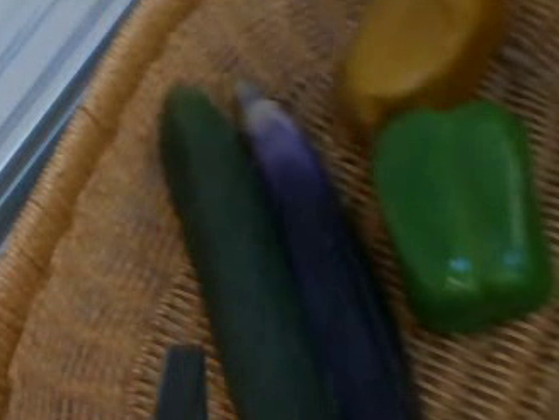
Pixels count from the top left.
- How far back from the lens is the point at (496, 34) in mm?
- The depth is 450mm.
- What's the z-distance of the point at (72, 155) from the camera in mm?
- I'd estimate 444mm.
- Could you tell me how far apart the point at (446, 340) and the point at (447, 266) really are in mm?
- Just about 55mm.
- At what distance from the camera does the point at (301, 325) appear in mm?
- Roughly 404mm from the viewpoint.
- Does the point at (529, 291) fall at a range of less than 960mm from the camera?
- Yes.
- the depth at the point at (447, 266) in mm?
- Maybe 389mm.
